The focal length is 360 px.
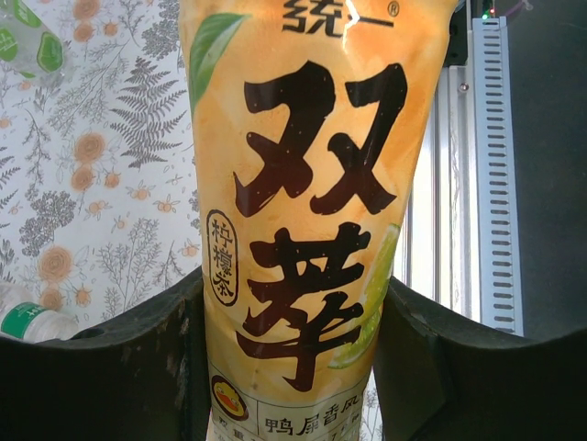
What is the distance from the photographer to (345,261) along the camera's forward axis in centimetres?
7.8

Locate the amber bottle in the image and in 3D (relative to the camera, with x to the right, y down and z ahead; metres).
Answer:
[307,212], at (0.004, -0.002, 0.072)

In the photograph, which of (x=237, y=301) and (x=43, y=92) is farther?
(x=43, y=92)

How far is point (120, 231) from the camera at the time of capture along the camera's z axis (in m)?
0.418

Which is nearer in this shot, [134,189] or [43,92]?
[134,189]

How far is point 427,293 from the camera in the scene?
0.372 m

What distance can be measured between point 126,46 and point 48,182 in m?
0.206

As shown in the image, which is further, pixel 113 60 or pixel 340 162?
pixel 113 60

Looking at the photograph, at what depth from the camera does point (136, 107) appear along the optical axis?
1.494 feet

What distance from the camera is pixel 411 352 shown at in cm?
8.6

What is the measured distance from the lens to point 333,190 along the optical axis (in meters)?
0.071

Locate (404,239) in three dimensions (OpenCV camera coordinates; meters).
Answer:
(0.124, 0.019, 0.388)

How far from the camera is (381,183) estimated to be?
0.074 m

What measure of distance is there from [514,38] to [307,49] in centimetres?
49.9

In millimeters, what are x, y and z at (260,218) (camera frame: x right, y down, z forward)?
(-6, -1, 74)

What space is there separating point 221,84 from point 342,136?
0.083 ft

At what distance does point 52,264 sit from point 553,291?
0.548 meters

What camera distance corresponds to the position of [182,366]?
0.089 meters
